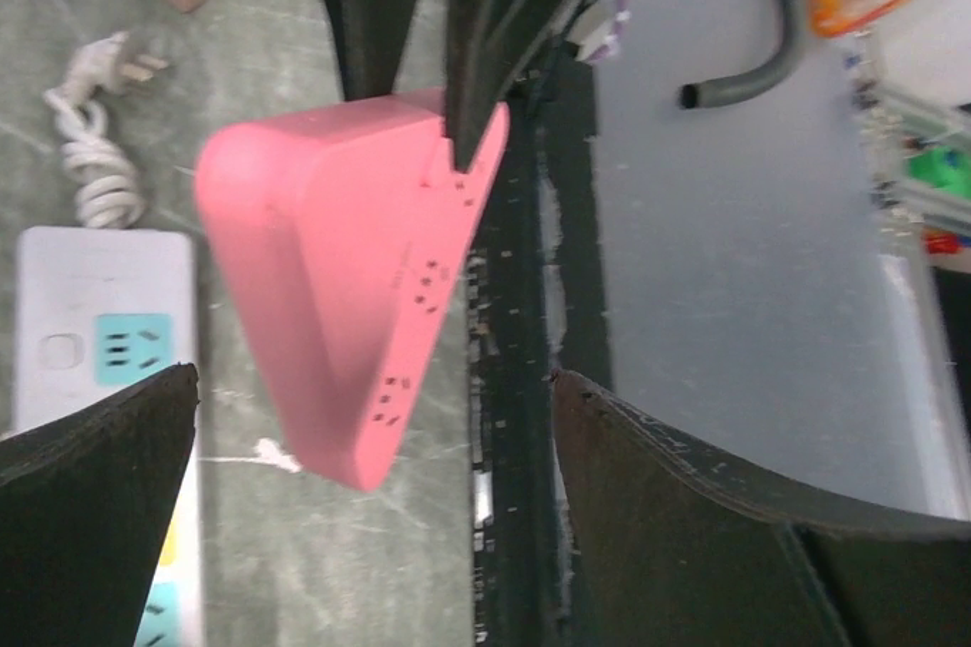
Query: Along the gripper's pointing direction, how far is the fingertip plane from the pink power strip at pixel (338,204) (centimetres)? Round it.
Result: about 3 centimetres
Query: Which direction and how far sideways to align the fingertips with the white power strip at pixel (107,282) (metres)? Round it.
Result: 0.14 metres to the left
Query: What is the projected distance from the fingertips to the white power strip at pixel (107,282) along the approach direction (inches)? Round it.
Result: about 5 inches
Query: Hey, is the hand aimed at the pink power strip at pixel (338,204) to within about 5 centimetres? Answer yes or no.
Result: yes
